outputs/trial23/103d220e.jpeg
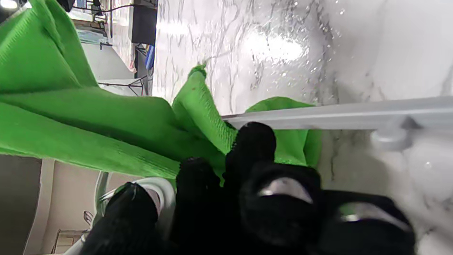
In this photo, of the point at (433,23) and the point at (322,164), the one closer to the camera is the point at (433,23).
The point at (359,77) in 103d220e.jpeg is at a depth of 205 mm.
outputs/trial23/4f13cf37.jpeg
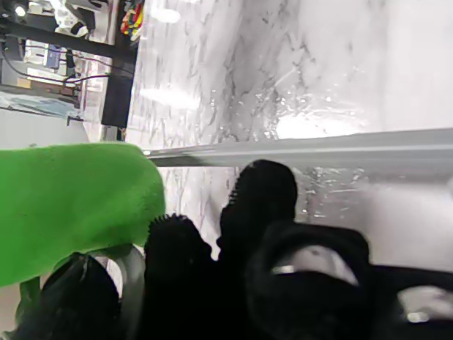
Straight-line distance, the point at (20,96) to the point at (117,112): 3051 mm.
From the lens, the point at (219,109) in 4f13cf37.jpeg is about 366 mm away.
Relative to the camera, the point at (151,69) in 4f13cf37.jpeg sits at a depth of 687 mm.
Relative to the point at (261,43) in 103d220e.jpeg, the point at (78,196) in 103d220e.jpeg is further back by 338 mm.
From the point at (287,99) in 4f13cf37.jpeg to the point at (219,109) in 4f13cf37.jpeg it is 117 mm.
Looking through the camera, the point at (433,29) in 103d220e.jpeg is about 165 mm away.
